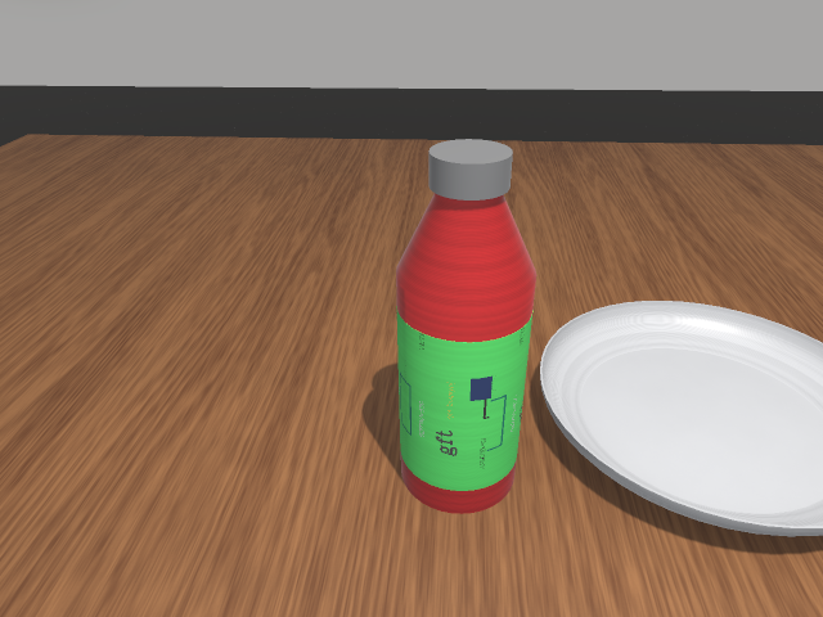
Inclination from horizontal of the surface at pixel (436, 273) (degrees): 65
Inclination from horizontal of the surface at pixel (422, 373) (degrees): 90
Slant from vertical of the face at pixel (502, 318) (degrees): 0
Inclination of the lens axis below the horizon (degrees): 31
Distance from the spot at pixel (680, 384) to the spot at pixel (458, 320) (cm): 19.0
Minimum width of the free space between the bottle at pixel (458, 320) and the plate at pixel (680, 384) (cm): 2.1
